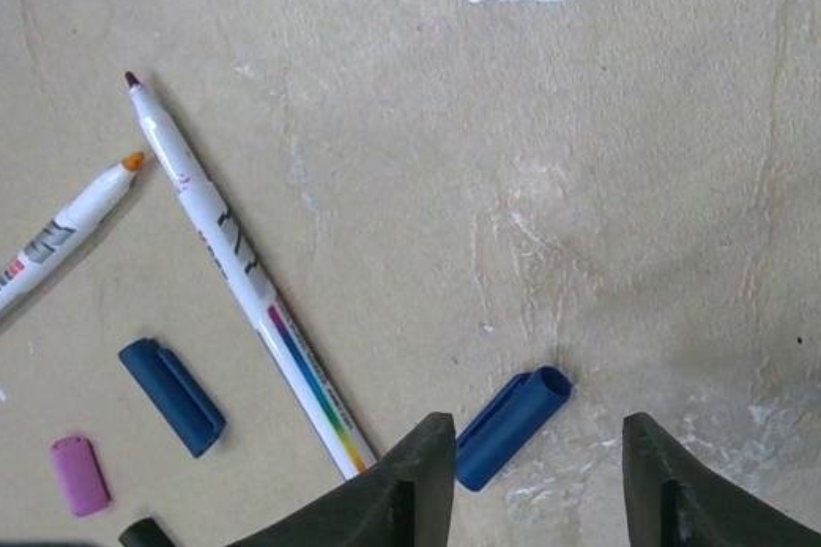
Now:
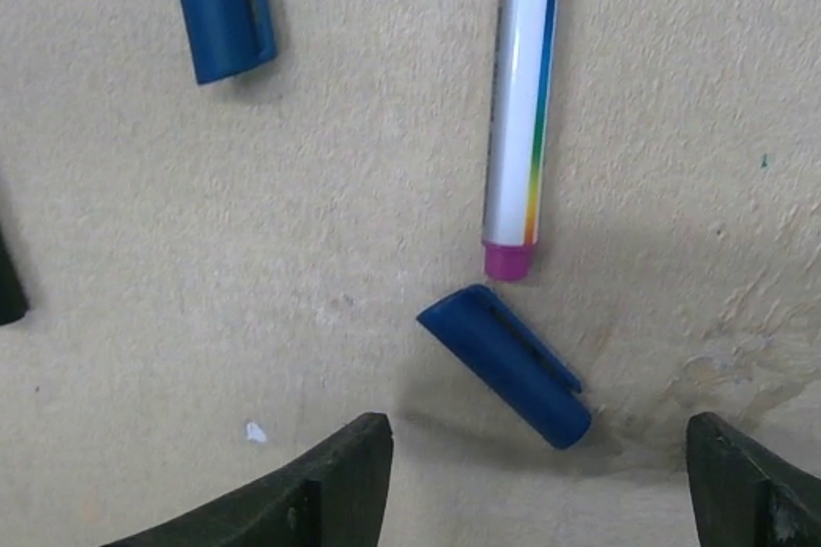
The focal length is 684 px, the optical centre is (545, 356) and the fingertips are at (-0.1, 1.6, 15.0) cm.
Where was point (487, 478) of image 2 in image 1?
out of view
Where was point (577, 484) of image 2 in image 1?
out of view
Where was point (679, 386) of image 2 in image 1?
[515, 514]
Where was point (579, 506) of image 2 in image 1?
out of view
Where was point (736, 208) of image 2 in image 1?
[462, 393]
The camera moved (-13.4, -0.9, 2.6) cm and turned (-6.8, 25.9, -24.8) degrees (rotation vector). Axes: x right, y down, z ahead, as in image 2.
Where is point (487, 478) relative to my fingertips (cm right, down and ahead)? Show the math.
Match in image 1: out of view, so can't triangulate
Depth ≈ 16.2 cm
Right of the camera = (x - centre x) × depth / focal length = (487 - 545) × 16.2 / 684 = -1.4 cm
Down from the camera = (y - centre y) × depth / focal length = (478 - 356) × 16.2 / 684 = 2.9 cm
Offset = (right, down, depth) - fingertips = (-1.4, 2.9, 16.2) - (-0.1, 1.6, 15.0) = (-1.3, 1.3, 1.2) cm
Between the fingers? maybe
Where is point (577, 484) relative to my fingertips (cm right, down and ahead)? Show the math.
Match in image 1: out of view, so can't triangulate
Depth ≈ 16.0 cm
Right of the camera = (x - centre x) × depth / focal length = (577 - 545) × 16.0 / 684 = 0.7 cm
Down from the camera = (y - centre y) × depth / focal length = (484 - 356) × 16.0 / 684 = 3.0 cm
Offset = (right, down, depth) - fingertips = (0.7, 3.0, 16.0) - (-0.1, 1.6, 15.0) = (0.8, 1.4, 1.0) cm
Between the fingers? maybe
